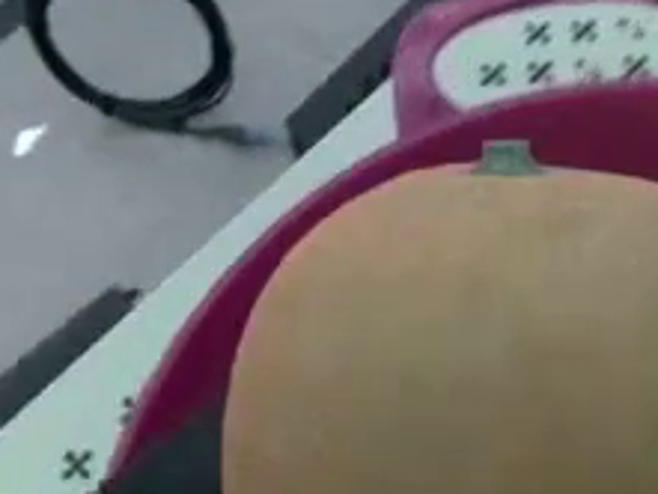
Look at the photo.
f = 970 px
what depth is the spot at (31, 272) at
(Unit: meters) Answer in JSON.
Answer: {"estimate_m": 1.397}
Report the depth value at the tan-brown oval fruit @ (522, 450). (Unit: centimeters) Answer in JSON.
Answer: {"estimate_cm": 7.1}
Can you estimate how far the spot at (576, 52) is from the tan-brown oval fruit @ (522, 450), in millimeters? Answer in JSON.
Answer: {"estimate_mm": 174}
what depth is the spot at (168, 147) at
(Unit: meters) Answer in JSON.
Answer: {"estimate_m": 1.445}
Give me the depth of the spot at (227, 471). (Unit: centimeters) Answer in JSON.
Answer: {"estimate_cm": 7.9}
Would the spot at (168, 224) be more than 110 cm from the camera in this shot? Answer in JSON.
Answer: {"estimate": true}
